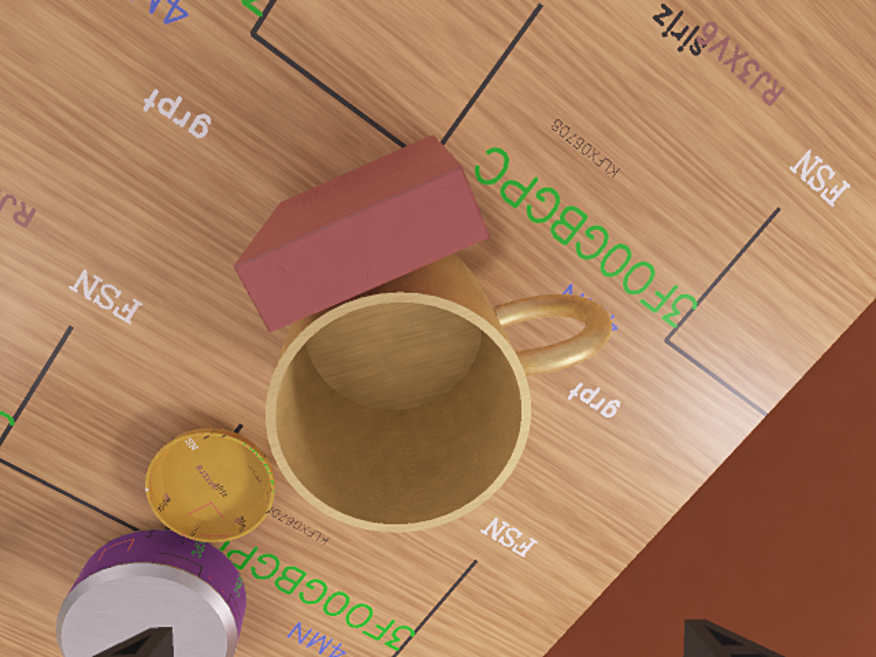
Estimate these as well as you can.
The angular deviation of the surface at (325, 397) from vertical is 1 deg.
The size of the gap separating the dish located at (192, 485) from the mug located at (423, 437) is 0.041 metres.
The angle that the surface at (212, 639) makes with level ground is 0 deg.
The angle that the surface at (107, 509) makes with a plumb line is 90 deg.
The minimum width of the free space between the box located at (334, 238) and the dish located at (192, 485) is 0.094 metres.
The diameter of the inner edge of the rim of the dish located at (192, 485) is 0.057 metres.
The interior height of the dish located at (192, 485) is 0.010 metres.
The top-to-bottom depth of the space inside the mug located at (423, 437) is 0.094 metres.
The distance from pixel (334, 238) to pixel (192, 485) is 0.200 metres.
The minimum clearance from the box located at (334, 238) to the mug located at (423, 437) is 0.005 metres.
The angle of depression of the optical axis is 70 deg.
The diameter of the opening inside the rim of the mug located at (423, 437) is 0.085 metres.
